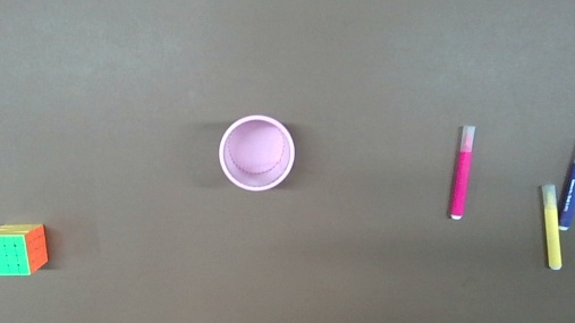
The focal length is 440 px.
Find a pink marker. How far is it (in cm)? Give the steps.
Pixel: (468, 132)
Opposite edges: (456, 219), (468, 126)
Span in the image = √((468 − 456)² + (219 − 126)²) = 94 px
True span ≈ 13.1 cm
Distance = focal length × true span ÷ span in the image = 440 × 13.1 ÷ 94 = 61.3 cm
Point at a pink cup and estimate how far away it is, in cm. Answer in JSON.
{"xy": [256, 144], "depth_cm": 61.1}
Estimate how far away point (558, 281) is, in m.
0.66
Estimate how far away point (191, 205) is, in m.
0.65
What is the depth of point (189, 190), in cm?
63.9
